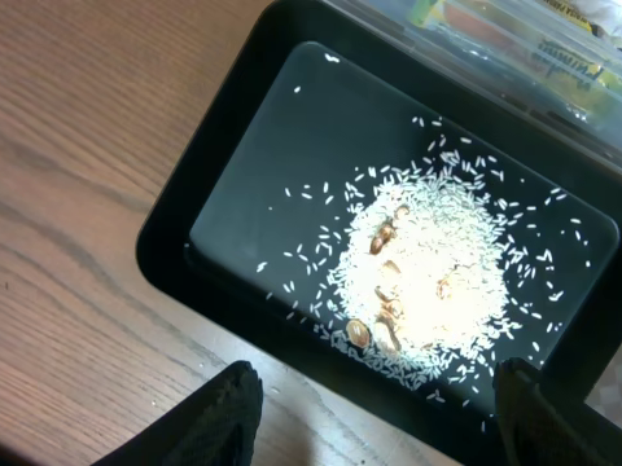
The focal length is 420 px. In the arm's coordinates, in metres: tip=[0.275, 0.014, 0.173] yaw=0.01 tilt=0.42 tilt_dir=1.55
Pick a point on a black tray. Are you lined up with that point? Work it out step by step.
Black tray: at (223, 225)
Where the gripper would land: (366, 275)
Gap right in the image ≈ -0.094 m
Gap up in the image ≈ 0.031 m
Image right, in the arm's axes = (cos(yaw), sin(yaw)) = (cos(0.01), sin(0.01)) = (1.000, 0.010)
Image up, in the arm's axes = (-sin(yaw), cos(yaw)) = (-0.010, 1.000)
Move = gap right × image right + gap up × image up = -0.094 × (1.000, 0.010) + 0.031 × (-0.010, 1.000) = (-0.094, 0.030) m
Target = tip + move = (0.275, 0.014) + (-0.094, 0.030) = (0.181, 0.044) m
Distance to move = √((-0.094)² + 0.030²) = 0.099 m
Lined up (within 0.02 m)? 0.099 ≥ 0.02, so no
